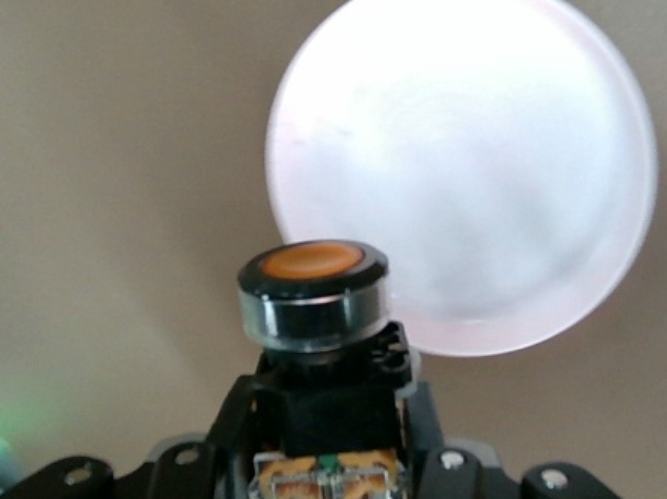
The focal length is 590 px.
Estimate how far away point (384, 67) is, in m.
0.288
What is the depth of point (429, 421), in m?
0.133
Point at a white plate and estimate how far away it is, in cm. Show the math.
Pixel: (461, 124)
Endpoints: (316, 30), (619, 279)
Size in the image = sqrt((619 - 316)^2 + (279 - 30)^2) = 392 px
True size: about 18.3 cm
Distance = focal length * true size / size in the image = 590 * 18.3 / 392 = 27.5 cm
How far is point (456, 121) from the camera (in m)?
0.284
